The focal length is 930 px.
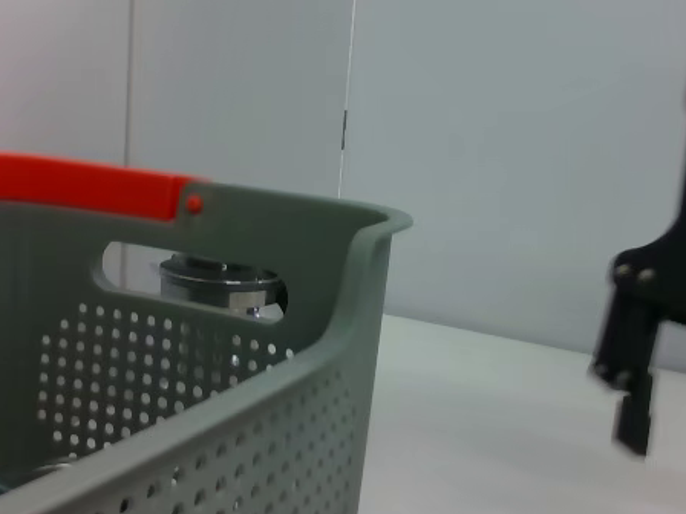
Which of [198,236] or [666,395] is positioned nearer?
[198,236]

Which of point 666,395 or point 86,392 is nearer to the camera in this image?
point 86,392

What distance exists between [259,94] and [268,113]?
0.025 m

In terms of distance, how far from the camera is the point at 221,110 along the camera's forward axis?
754 mm

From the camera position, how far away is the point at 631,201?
86.3 centimetres

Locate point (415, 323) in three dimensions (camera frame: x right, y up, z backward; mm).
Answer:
(75, -69, -964)

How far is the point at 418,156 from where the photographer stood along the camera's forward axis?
0.955 metres

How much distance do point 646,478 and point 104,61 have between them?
1.490ft

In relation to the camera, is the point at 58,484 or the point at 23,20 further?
the point at 23,20

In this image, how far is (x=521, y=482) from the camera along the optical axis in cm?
60.8

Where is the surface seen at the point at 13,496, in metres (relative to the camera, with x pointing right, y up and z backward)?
(-0.069, -0.050, -0.198)

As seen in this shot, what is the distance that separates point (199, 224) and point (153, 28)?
10.29 inches

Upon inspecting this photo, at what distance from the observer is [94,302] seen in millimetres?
479

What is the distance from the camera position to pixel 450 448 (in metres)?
0.653

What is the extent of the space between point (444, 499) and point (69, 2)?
1.261ft

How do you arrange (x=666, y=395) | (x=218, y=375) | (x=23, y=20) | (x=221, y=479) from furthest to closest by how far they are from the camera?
(x=666, y=395)
(x=23, y=20)
(x=218, y=375)
(x=221, y=479)

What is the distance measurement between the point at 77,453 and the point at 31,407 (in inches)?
1.34

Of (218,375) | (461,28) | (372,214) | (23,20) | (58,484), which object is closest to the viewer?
(58,484)

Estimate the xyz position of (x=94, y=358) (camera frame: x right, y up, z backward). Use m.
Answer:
(-0.127, -0.052, -0.481)

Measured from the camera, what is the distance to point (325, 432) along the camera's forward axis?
33.9cm

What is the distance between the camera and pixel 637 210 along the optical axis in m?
0.861

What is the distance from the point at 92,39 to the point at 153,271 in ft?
0.512

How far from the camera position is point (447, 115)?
93.3 cm
